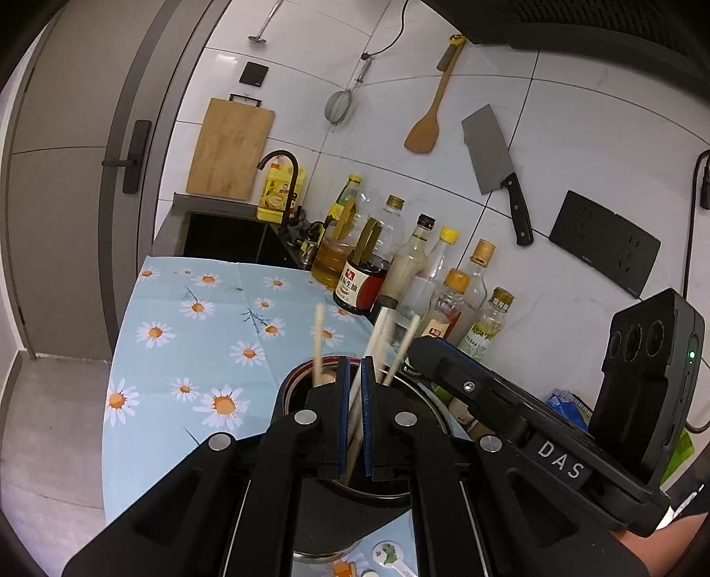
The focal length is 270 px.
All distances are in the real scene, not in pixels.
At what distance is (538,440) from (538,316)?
354 mm

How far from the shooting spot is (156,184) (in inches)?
29.67

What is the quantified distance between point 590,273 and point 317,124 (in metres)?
1.033

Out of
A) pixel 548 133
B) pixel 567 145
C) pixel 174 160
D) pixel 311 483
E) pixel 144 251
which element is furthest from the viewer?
pixel 144 251

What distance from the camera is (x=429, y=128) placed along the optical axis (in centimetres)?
52.8

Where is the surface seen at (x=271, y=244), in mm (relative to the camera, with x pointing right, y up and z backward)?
(-300, 184, -922)

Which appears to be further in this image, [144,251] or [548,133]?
[144,251]

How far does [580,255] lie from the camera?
292 millimetres

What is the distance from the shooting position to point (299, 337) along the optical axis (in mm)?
450

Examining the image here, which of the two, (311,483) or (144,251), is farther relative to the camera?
(144,251)

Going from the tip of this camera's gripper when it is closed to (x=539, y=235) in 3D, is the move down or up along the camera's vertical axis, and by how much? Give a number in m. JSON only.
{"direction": "up", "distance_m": 0.131}

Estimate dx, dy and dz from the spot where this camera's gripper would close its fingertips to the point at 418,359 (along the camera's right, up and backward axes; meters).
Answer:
(0.032, 0.003, -0.004)

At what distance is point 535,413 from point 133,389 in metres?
0.363

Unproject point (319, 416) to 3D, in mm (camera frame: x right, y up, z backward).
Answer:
(-12, -37, -79)

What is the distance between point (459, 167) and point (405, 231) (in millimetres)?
188

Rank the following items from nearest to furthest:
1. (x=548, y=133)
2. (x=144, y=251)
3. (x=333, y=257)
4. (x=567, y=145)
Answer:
(x=567, y=145) < (x=548, y=133) < (x=333, y=257) < (x=144, y=251)

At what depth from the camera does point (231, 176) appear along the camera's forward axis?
0.874m

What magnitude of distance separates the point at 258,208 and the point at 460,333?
34.24 inches

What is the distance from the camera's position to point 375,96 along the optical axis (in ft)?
2.342

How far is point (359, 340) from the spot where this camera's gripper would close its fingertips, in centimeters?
37.9

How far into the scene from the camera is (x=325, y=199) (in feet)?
3.054

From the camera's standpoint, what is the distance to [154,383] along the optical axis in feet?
0.821

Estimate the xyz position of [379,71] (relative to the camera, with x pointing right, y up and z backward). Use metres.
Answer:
(0.079, 0.775, -0.703)

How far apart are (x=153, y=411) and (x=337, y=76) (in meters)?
1.180

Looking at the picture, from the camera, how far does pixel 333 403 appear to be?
0.292 ft

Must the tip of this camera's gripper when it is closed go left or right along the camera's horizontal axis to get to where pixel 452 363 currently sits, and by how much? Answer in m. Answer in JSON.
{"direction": "right", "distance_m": 0.046}

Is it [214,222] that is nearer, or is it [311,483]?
[311,483]
